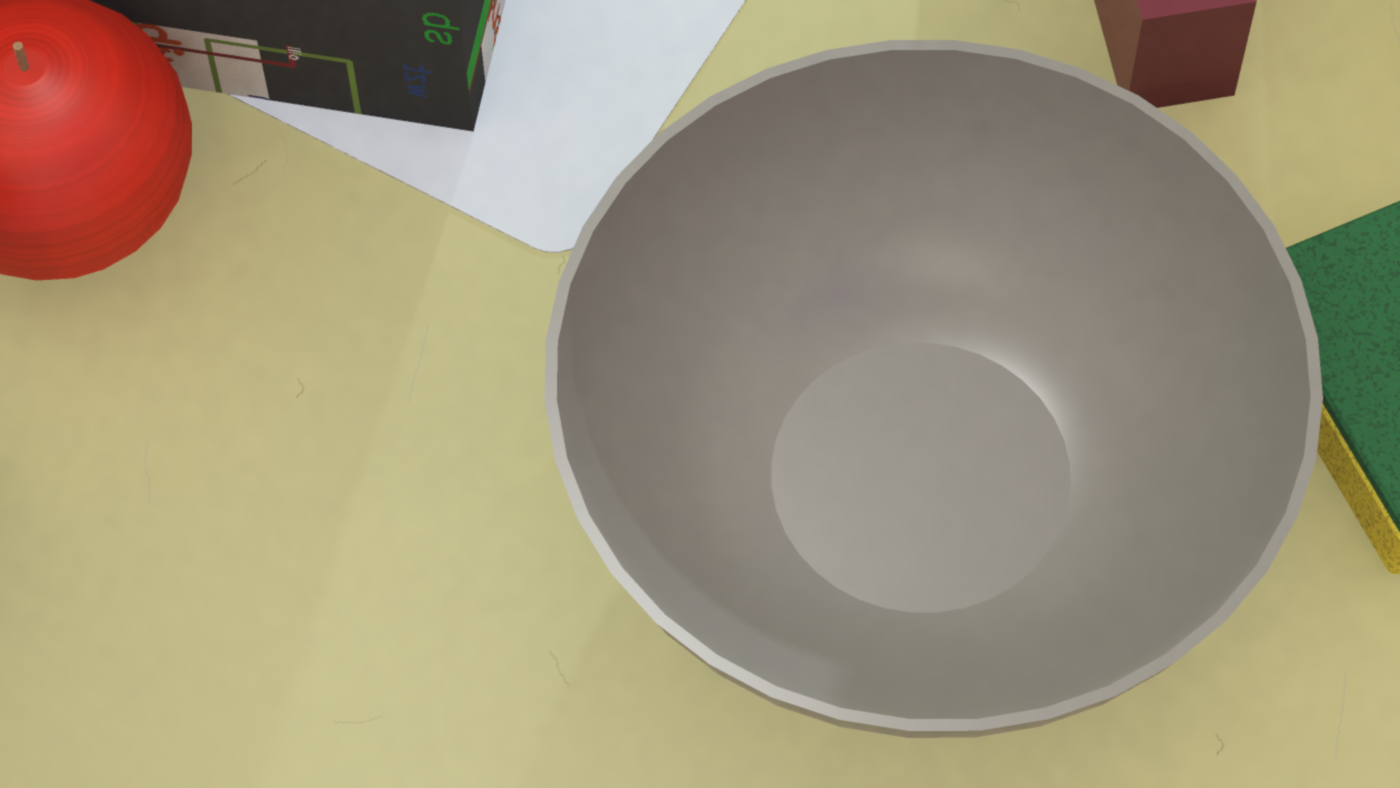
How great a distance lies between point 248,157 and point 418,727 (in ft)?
0.575

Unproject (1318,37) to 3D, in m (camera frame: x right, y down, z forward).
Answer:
(0.172, -0.099, 1.021)

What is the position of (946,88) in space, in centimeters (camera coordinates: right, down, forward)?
(6.4, -7.9, 95.4)

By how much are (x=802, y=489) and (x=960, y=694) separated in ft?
0.249

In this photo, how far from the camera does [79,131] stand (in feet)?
3.066

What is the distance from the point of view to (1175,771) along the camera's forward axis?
923mm

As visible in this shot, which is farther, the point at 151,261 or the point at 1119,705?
the point at 151,261

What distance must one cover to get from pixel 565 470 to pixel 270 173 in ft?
0.529

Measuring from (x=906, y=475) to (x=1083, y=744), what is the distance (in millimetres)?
85

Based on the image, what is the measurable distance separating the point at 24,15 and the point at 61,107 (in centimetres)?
3.1

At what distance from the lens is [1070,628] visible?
3.045 feet

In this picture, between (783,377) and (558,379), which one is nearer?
(558,379)

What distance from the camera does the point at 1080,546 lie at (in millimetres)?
945

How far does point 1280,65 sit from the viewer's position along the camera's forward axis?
101.7 centimetres

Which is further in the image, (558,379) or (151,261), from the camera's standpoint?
(151,261)

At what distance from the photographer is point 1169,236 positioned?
95.0 cm

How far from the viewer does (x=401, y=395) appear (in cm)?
97.3

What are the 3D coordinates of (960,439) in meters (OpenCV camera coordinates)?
(0.068, 0.012, 0.961)

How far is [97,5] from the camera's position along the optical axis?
37.85 inches

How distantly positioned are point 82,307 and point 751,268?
0.591ft

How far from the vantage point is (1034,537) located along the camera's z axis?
37.34 inches
